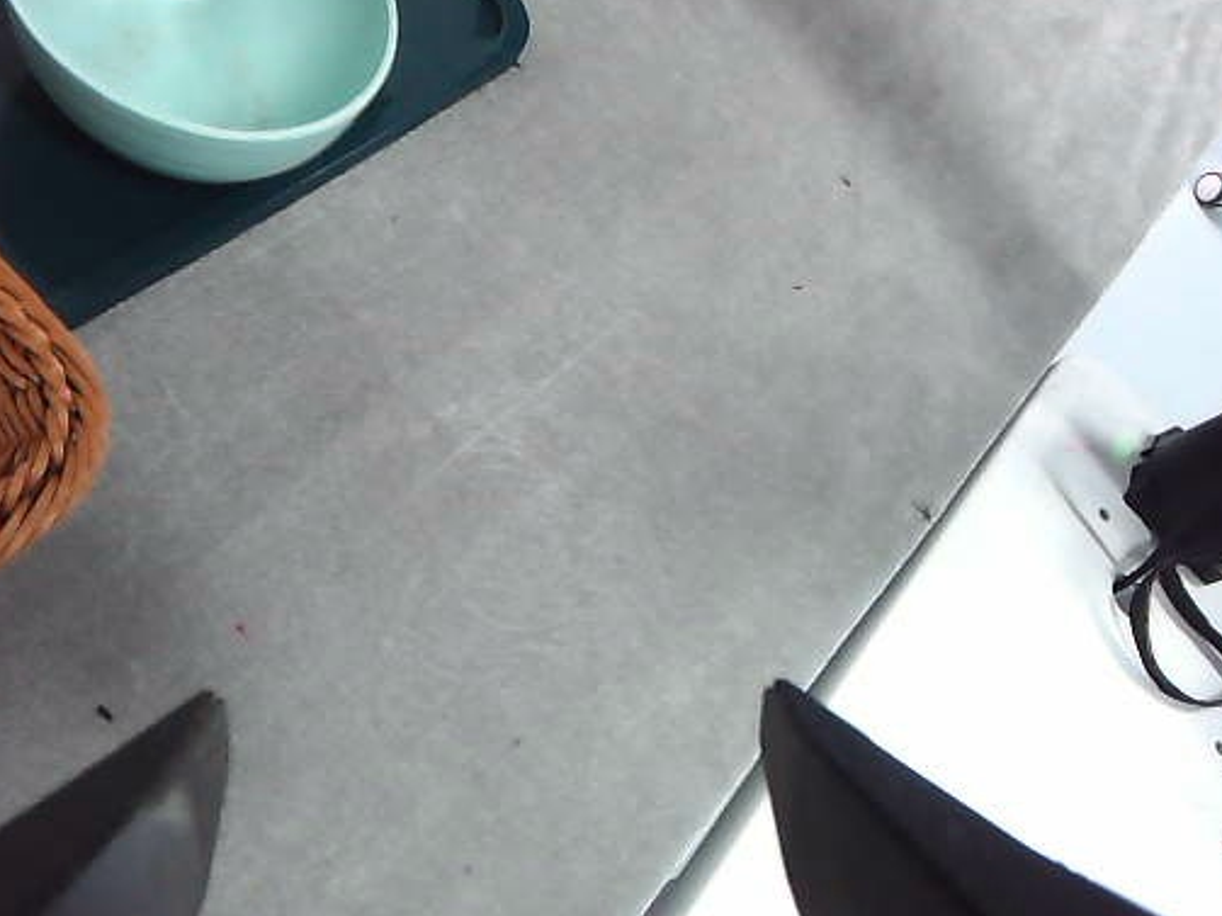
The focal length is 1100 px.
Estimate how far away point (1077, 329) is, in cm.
53.7
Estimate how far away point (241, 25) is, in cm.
39.4
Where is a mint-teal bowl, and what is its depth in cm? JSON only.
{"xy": [215, 40], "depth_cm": 39.4}
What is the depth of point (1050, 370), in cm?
51.7
